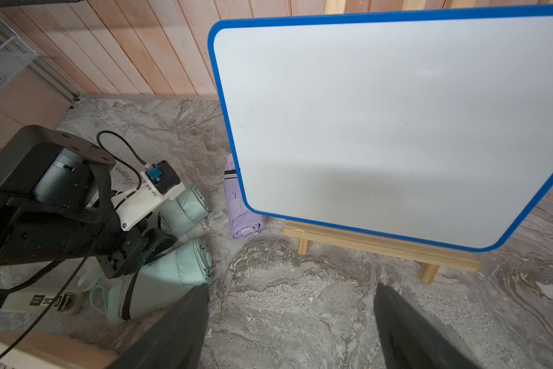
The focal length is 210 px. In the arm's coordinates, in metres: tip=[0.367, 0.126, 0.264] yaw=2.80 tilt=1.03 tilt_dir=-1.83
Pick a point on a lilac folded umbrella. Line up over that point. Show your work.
Lilac folded umbrella: at (243, 214)
Going straight down, the gripper lands at: (318, 311)
Error right in the image ≈ -0.114 m
Error up in the image ≈ 0.125 m
Image right, in the arm's axes = (cos(yaw), sin(yaw)) = (cos(2.80), sin(2.80)) = (-0.942, 0.335)
Image up, in the arm's axes = (-sin(yaw), cos(yaw)) = (-0.335, -0.942)
Move = error right × image right + error up × image up = -0.114 × (-0.942, 0.335) + 0.125 × (-0.335, -0.942) = (0.066, -0.156) m
Goal = tip + move = (0.367, 0.126) + (0.066, -0.156) = (0.433, -0.030) m
Length of the move = √(0.066² + (-0.156)²) = 0.169 m
Already lined up (within 0.02 m)? 0.169 ≥ 0.02, so no
